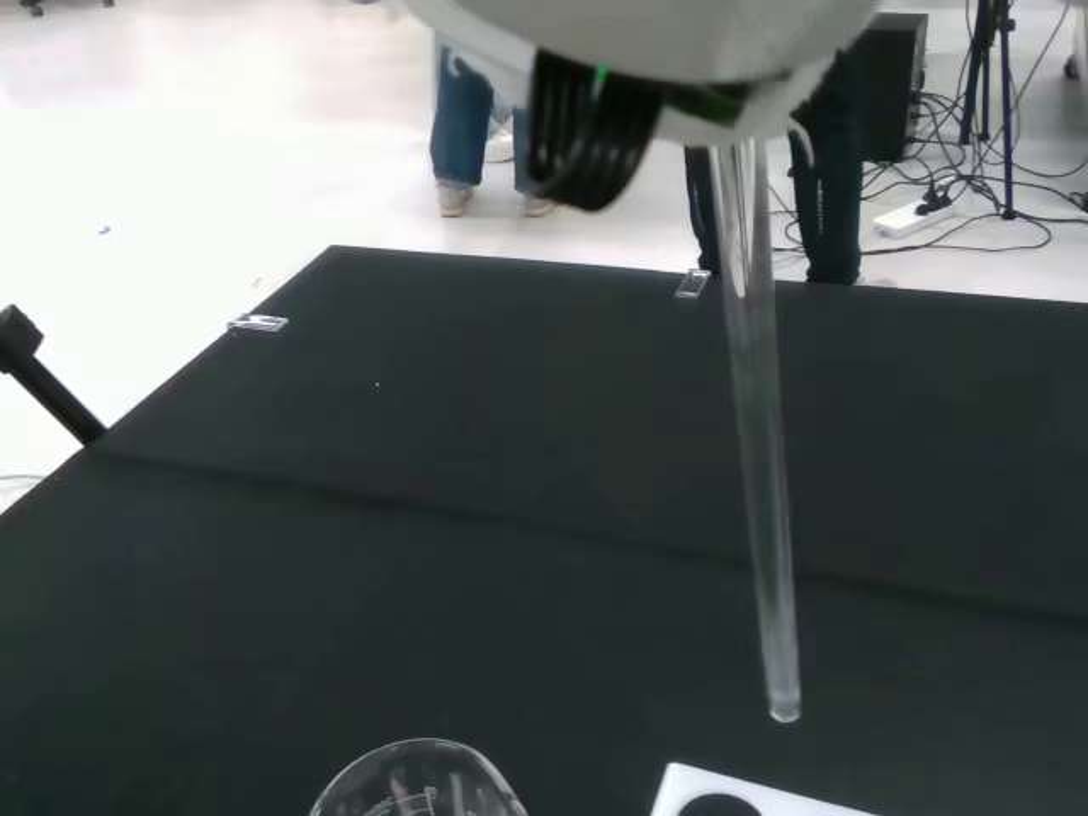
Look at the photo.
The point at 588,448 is 0 millimetres above the tabletop.
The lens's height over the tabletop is 395 millimetres.
